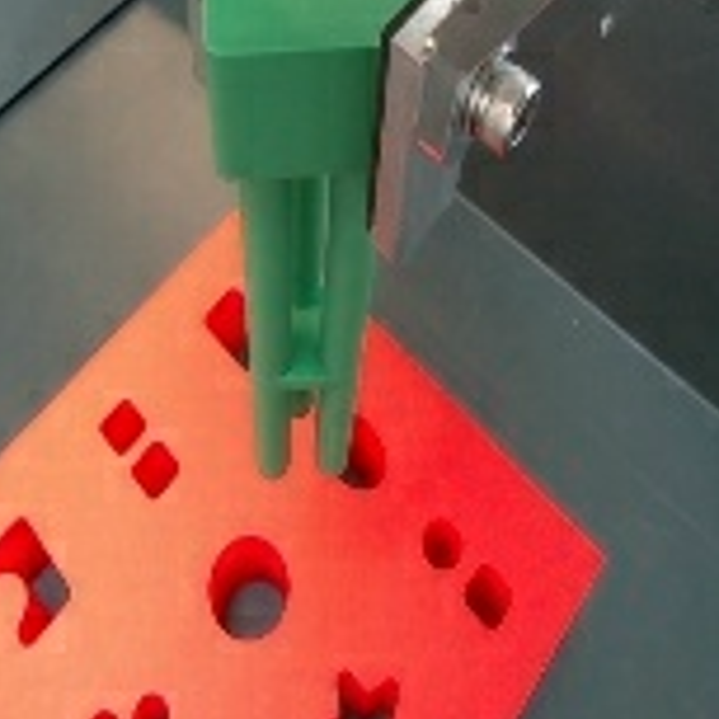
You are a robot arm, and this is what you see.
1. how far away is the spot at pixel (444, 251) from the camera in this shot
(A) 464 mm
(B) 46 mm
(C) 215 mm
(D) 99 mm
A
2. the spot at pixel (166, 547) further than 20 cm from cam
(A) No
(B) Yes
B
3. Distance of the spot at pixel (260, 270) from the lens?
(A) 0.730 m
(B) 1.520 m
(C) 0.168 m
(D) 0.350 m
C
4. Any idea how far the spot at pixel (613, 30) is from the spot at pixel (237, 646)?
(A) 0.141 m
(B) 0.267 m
B
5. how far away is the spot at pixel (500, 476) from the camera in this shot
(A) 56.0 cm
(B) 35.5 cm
B
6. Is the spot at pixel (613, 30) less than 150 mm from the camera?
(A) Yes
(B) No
B
